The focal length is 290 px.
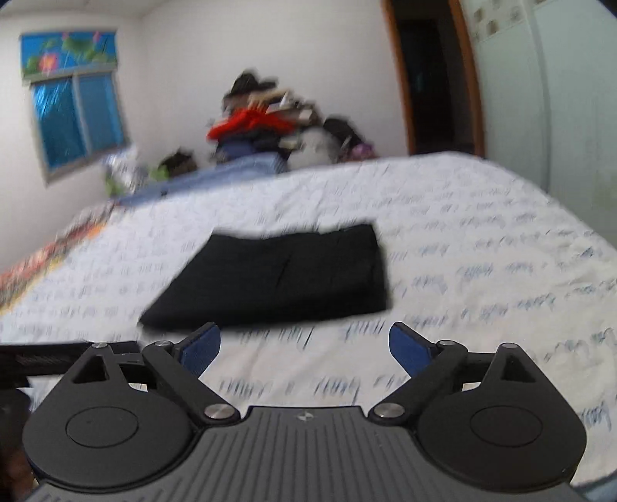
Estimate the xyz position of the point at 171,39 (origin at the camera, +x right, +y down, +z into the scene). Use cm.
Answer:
(-155.2, -256.9, 232.0)

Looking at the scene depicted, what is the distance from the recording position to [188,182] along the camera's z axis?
1471 millimetres

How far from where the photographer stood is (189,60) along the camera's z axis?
2435 mm

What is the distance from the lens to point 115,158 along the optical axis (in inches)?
86.59

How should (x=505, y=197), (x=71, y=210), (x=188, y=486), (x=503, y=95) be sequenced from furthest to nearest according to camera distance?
(x=71, y=210) → (x=503, y=95) → (x=505, y=197) → (x=188, y=486)

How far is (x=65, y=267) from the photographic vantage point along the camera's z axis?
64.3cm

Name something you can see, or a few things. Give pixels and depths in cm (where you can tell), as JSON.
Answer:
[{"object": "pale wardrobe", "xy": [540, 97]}, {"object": "window", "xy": [76, 116]}, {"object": "red garment", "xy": [250, 120], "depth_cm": 200.2}]

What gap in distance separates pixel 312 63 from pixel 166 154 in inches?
78.20

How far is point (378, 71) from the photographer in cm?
219.6

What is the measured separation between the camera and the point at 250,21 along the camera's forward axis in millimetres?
2135

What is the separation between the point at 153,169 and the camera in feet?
8.200

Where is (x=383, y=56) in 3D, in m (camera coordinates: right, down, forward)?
(0.714, -1.909, 2.121)

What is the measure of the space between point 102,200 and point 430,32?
404.0 cm

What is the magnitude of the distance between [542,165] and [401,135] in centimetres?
190.6

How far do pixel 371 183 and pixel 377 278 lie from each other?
0.432 metres

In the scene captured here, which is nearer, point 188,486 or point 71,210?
point 188,486

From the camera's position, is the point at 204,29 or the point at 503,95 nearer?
the point at 503,95

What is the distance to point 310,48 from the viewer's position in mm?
2202
